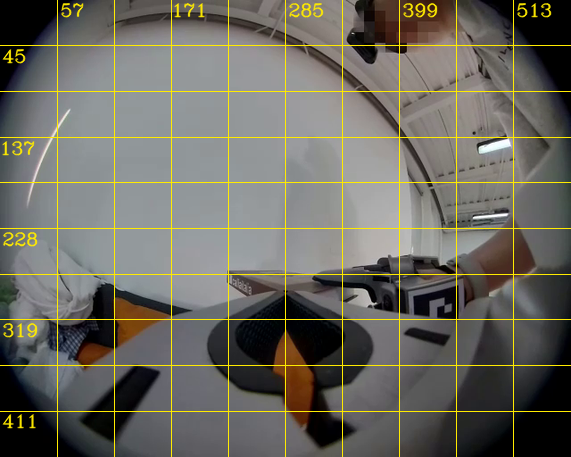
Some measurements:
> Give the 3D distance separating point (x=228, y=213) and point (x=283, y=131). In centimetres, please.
44.7 cm
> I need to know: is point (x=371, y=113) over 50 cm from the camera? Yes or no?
yes
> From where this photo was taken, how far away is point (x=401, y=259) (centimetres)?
14.0 cm
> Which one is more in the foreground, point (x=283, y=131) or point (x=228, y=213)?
point (x=228, y=213)
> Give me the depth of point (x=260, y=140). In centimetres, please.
49.3 cm
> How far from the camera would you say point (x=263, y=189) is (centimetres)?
48.3 cm
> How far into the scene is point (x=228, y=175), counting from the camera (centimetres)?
43.3 cm
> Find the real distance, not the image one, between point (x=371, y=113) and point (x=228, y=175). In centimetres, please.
161.3 cm
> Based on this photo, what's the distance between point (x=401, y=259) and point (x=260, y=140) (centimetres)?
58.6 cm
